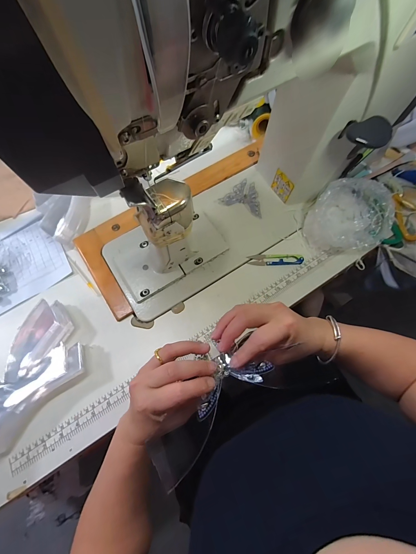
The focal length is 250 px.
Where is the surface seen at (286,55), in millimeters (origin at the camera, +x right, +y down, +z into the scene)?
(59, -166, 183)

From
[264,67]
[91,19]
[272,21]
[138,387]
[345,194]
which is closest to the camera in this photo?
[91,19]

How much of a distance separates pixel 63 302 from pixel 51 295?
1.31 inches

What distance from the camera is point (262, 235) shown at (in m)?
0.495

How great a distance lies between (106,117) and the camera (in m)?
0.154

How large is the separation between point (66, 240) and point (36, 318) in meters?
0.172

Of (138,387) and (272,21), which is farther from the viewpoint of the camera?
(138,387)

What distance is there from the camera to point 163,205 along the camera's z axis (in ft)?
1.026

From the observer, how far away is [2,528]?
0.903 meters

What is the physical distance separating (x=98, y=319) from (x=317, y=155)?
1.497ft

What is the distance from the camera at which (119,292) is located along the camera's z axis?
46.2 centimetres

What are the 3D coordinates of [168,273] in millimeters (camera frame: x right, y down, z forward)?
(-73, -7, 461)

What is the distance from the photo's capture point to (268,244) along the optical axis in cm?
49.1

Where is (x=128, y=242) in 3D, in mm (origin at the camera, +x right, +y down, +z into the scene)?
(-150, -65, 477)

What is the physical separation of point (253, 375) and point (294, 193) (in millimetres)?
357

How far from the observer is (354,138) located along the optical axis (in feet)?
1.044

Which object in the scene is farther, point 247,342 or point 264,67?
point 247,342

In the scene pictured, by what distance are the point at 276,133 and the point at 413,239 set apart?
328mm

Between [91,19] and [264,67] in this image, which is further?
[264,67]

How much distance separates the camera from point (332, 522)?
19.1 cm

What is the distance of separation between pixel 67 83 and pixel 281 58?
0.502 ft

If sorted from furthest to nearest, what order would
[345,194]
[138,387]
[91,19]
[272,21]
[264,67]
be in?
[345,194]
[138,387]
[264,67]
[272,21]
[91,19]

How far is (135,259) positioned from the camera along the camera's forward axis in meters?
0.468
